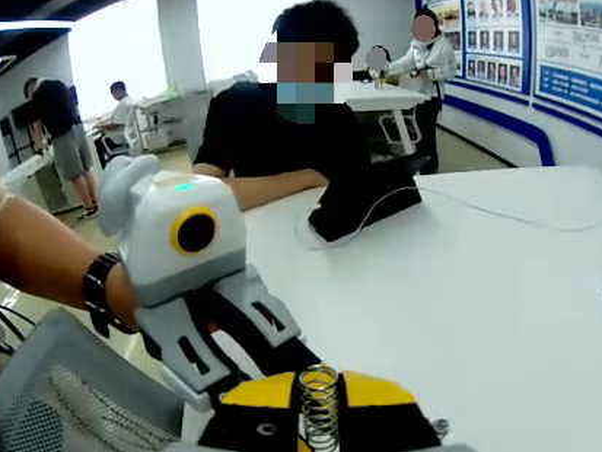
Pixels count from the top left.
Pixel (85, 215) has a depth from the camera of 9 feet.
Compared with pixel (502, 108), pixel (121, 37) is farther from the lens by 3 feet.
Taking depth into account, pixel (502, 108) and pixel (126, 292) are 11 feet apart.
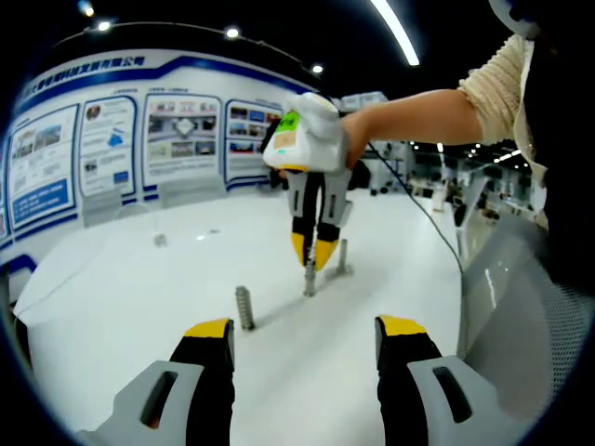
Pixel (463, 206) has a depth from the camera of 3 feet.
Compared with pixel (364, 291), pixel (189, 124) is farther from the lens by 5 feet.
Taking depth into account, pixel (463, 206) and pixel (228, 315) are 5 feet apart.
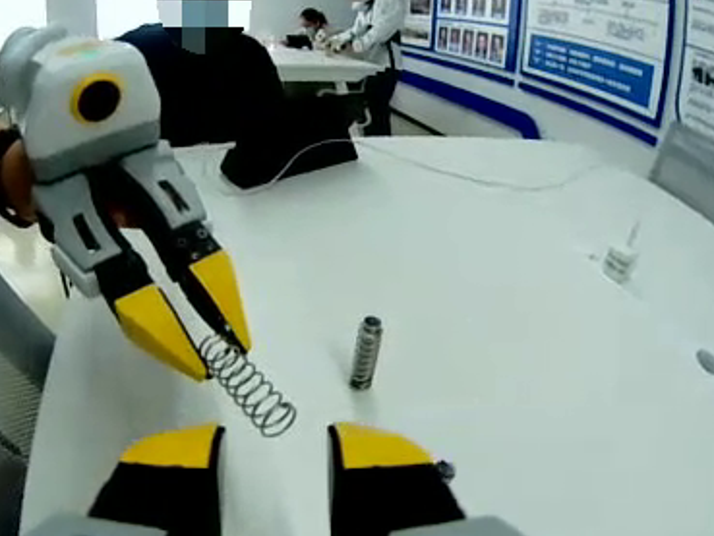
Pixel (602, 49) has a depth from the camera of 6 feet.
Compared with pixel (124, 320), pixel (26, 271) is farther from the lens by 4 feet.
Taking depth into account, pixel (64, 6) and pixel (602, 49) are 16 feet apart.
